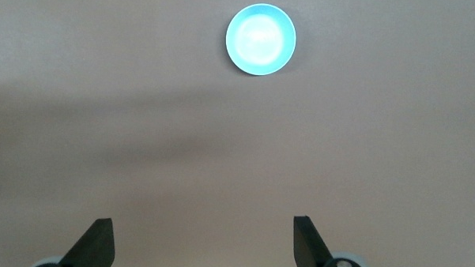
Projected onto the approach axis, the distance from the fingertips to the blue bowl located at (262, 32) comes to 41.3 cm.
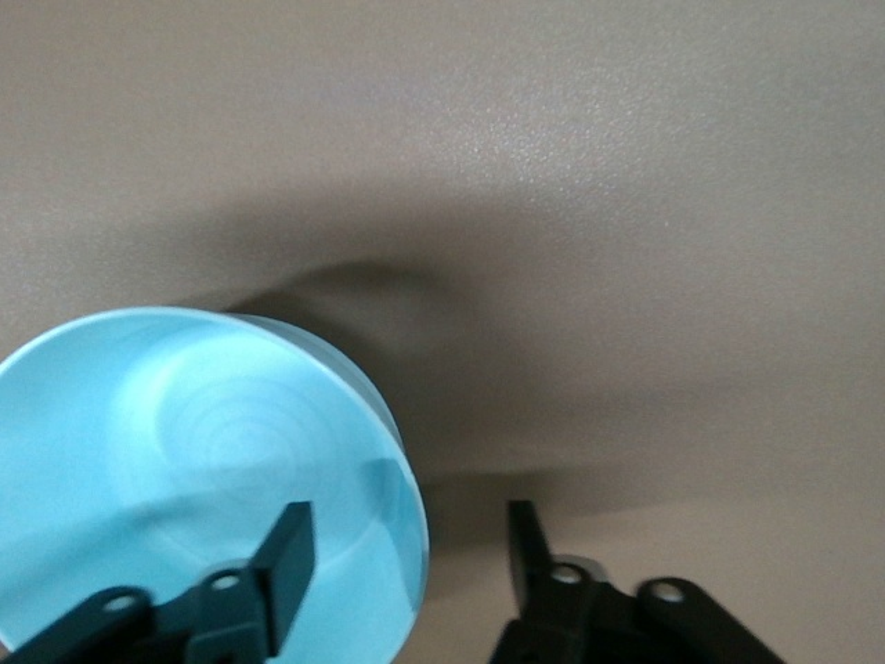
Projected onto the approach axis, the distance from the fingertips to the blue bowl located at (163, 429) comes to 1.5 cm.
